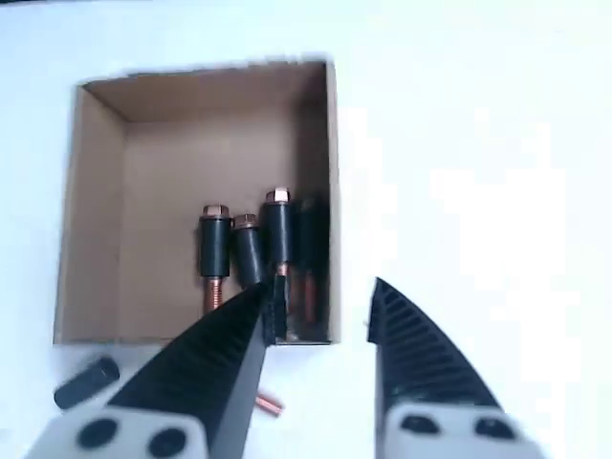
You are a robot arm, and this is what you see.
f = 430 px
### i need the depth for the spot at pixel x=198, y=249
28.2 cm

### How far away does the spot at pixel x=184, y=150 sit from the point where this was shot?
29.6 cm

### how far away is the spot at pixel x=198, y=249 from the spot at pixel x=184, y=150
7.0 cm

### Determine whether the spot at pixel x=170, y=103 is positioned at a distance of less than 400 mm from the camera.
yes

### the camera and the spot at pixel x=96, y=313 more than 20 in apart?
no

